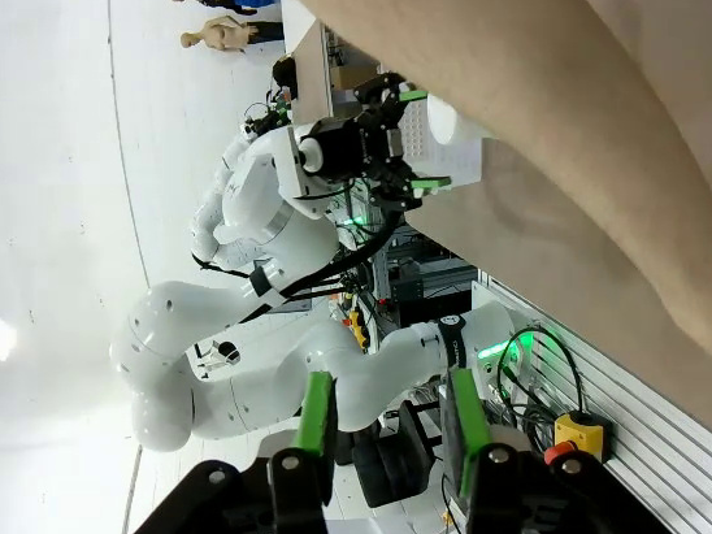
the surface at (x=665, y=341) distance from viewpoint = 1 foot
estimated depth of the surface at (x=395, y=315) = 8 feet
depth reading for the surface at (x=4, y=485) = 9 feet
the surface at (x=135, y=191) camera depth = 12 feet
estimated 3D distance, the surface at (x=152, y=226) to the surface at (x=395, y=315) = 8 feet
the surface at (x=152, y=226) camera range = 13 feet
